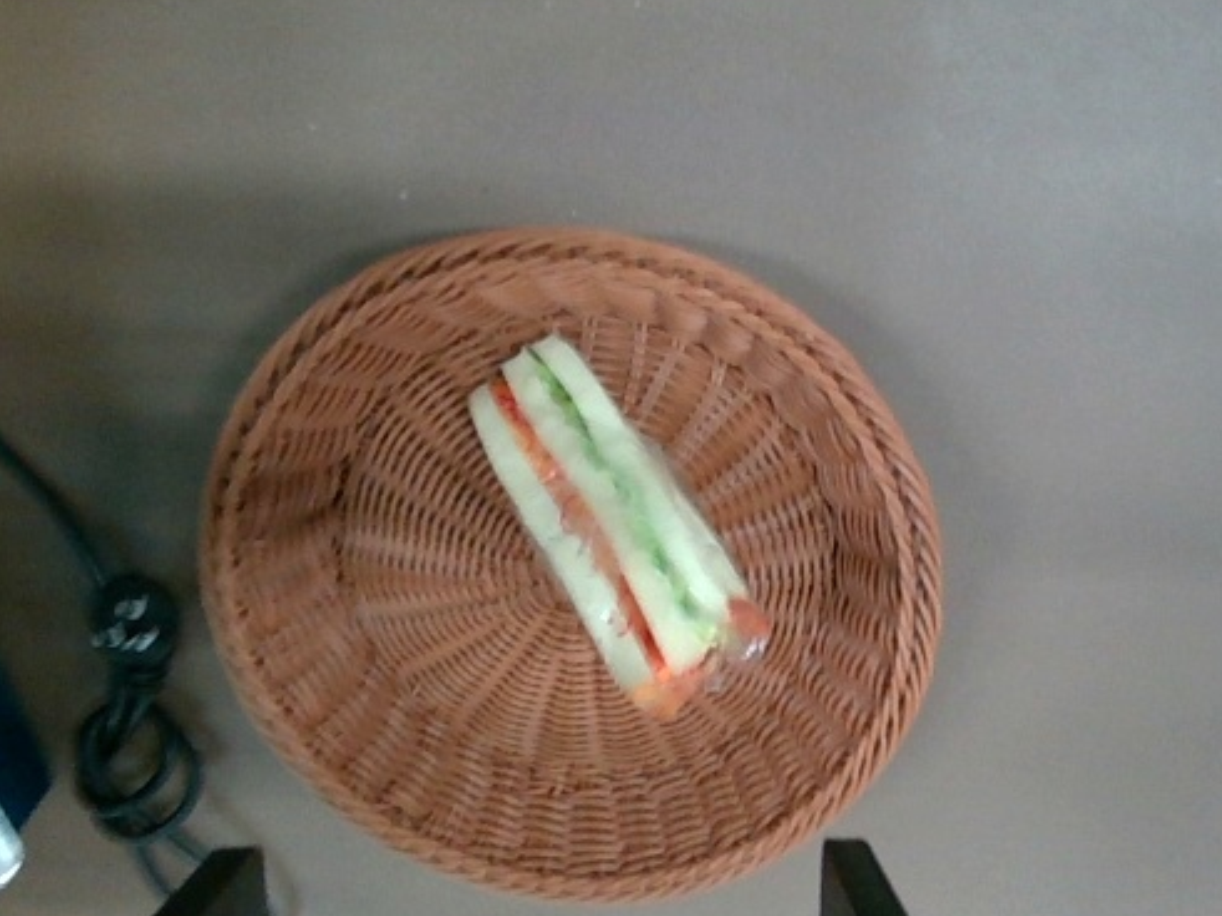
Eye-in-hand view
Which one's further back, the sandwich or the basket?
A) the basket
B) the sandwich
A
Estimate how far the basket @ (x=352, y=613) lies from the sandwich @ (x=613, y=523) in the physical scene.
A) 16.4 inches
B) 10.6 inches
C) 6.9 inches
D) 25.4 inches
C
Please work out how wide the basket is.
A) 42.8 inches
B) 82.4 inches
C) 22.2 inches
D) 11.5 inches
D
